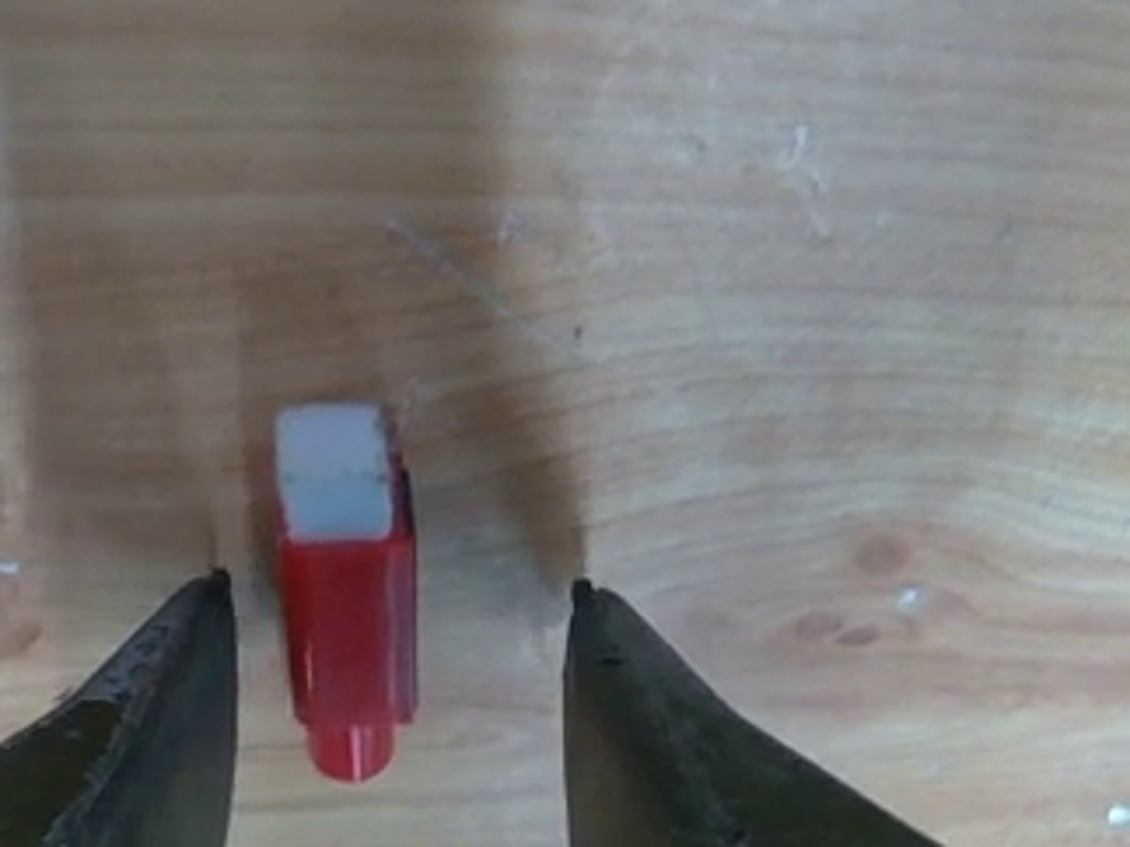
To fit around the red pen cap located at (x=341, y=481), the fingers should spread 0.012 m.
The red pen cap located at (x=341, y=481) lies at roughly 0.137 m from the camera.
